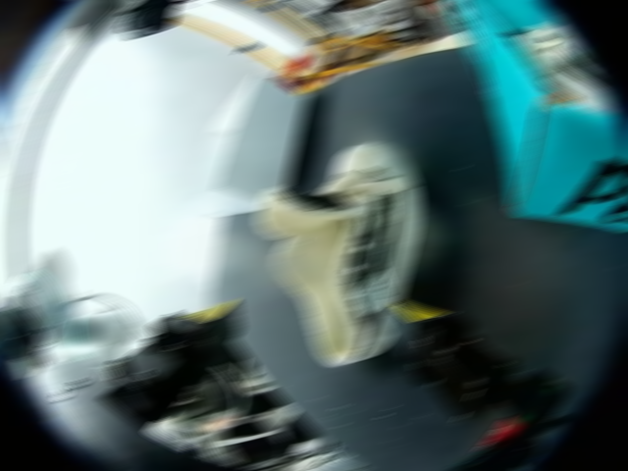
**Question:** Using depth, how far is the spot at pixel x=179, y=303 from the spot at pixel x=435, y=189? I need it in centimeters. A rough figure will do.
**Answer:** 176

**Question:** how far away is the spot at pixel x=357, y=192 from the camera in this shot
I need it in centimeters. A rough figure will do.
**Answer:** 18

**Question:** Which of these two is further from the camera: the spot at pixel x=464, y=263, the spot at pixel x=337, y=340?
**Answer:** spot at pixel x=337, y=340

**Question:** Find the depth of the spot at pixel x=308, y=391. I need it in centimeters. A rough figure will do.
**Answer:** 27

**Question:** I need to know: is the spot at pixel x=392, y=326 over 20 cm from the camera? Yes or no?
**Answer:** no

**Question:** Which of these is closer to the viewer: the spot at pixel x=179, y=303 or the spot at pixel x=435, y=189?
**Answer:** spot at pixel x=435, y=189

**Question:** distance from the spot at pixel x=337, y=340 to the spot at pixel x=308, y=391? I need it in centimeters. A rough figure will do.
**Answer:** 16

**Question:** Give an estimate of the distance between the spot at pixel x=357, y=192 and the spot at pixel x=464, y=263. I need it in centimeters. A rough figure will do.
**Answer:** 13

